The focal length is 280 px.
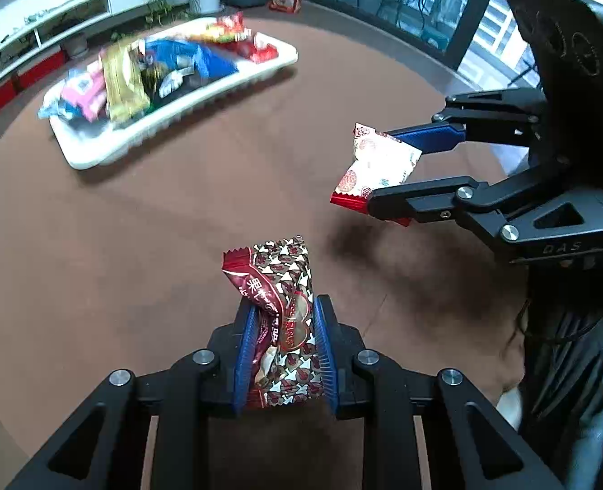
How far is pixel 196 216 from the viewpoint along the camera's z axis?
0.176 m

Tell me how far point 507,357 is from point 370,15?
2.768 metres

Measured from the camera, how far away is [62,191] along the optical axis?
0.543 ft

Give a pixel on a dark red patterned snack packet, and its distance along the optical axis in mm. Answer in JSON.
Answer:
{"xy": [280, 300], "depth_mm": 104}

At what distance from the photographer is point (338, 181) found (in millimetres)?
209

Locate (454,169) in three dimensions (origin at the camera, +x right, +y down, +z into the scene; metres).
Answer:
(0.158, -0.075, 0.249)

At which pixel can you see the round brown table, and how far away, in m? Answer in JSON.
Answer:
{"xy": [112, 224], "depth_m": 0.162}

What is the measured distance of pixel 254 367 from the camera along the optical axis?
97 millimetres

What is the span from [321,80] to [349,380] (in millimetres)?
306

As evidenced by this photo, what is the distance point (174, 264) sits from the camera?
15.8cm

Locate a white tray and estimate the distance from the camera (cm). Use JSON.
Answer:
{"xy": [167, 111], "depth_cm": 18.9}

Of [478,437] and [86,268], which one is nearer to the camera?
[478,437]

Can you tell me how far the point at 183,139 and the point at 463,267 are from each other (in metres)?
0.250

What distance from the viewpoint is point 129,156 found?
19.1 cm

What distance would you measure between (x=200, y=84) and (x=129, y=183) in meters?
0.111

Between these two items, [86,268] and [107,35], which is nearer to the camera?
[86,268]

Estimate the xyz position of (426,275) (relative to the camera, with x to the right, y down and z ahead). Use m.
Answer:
(0.089, 0.022, 0.185)

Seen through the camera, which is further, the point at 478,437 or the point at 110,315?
the point at 110,315

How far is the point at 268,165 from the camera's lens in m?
0.205

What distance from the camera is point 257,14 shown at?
59.86 inches
